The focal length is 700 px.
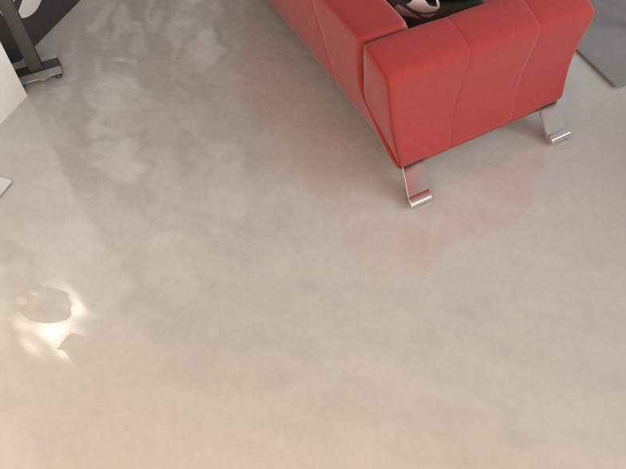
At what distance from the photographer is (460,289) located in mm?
2658

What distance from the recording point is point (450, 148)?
2944 millimetres

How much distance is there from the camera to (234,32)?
3.65m

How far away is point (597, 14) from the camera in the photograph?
3.55m

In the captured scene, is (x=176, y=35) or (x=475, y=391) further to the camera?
(x=176, y=35)

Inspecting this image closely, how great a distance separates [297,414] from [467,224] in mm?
1033

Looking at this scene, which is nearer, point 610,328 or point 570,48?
point 610,328

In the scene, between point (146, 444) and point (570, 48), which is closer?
point (146, 444)

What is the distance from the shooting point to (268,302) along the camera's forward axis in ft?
8.76

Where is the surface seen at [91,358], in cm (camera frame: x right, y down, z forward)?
(-81, 45, 257)

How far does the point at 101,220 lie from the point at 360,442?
1.43m

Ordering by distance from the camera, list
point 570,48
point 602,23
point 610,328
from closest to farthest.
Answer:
1. point 610,328
2. point 570,48
3. point 602,23

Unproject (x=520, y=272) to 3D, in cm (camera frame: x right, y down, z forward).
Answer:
(79, 15, 269)

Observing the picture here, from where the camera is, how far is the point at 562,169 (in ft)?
9.76

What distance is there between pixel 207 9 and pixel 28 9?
0.92 m

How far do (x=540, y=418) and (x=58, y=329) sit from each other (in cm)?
176

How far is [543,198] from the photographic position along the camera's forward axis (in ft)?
9.48

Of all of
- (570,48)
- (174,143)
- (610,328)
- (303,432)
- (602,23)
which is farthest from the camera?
(602,23)

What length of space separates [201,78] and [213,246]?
1032 mm

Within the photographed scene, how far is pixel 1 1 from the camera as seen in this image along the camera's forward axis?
3.16 metres

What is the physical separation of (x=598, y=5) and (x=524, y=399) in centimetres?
224

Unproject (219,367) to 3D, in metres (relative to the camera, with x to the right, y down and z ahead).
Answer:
(-0.33, 0.48, 2.52)

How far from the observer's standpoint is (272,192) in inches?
118
